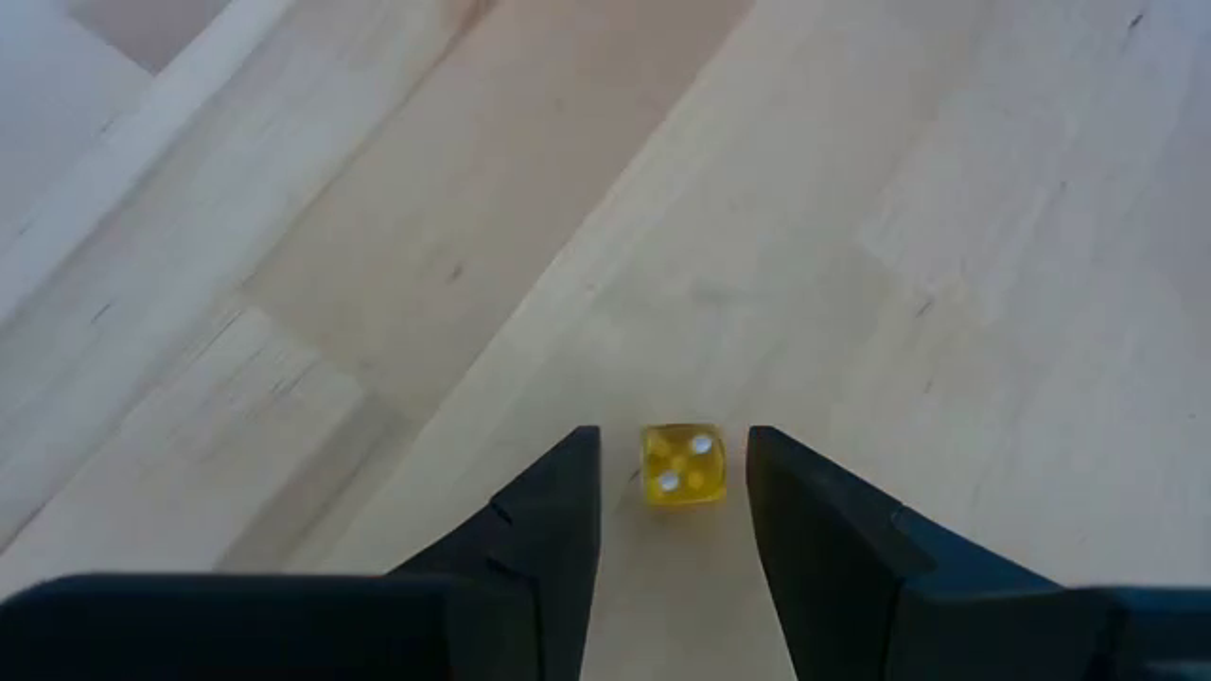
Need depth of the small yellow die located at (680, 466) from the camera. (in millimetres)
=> The distance from the camera to the small yellow die located at (680, 466) comes out to 113mm.
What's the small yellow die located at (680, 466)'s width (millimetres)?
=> Edge to edge, the small yellow die located at (680, 466) spans 16mm.
